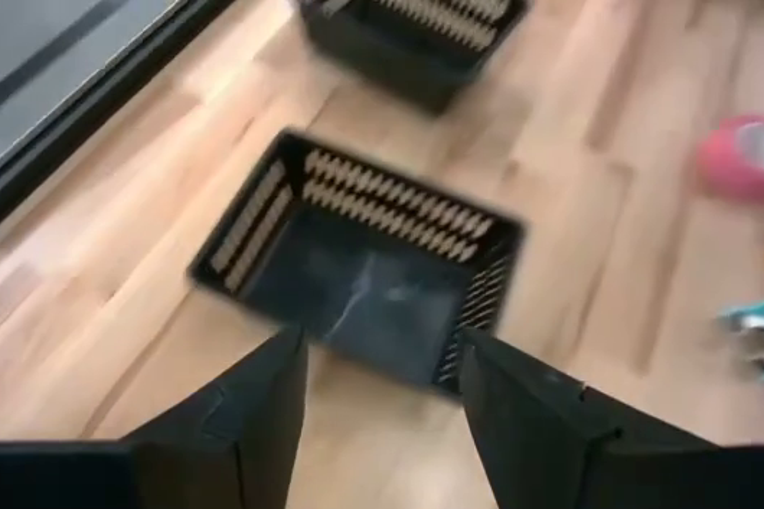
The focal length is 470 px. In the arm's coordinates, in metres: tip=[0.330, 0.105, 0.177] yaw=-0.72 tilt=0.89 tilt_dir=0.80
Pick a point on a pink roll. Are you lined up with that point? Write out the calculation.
Pink roll: pixel (747, 153)
Where the gripper would land if lowered vertically: (339, 458)
Offset right in the image ≈ 0.298 m
Offset up in the image ≈ 0.204 m
Image right, in the arm's axes = (cos(yaw), sin(yaw)) = (cos(-0.72), sin(-0.72)) = (0.752, -0.659)
Image up, in the arm's axes = (-sin(yaw), cos(yaw)) = (0.659, 0.752)
Move = offset right · image right + offset up · image up = 0.298 · (0.752, -0.659) + 0.204 · (0.659, 0.752) = (0.359, -0.043) m
New position = tip + move = (0.330, 0.105) + (0.359, -0.043) = (0.689, 0.062) m
Distance to move = √(0.359² + (-0.043)²) = 0.362 m
Lined up (within 0.02 m)? 0.362 ≥ 0.02, so no
